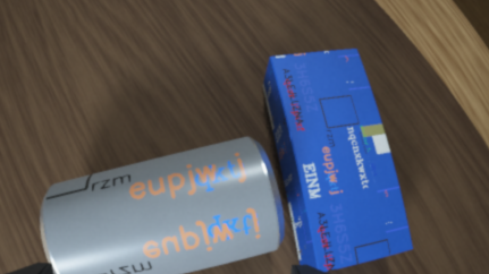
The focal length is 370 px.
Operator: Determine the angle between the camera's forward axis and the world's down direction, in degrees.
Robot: 20
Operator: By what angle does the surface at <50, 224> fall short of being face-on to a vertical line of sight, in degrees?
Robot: 7
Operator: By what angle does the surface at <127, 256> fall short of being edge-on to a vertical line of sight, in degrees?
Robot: 55
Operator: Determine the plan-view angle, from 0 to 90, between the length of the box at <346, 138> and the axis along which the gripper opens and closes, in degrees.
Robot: 82
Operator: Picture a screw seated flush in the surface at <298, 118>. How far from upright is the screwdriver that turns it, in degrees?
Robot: 0
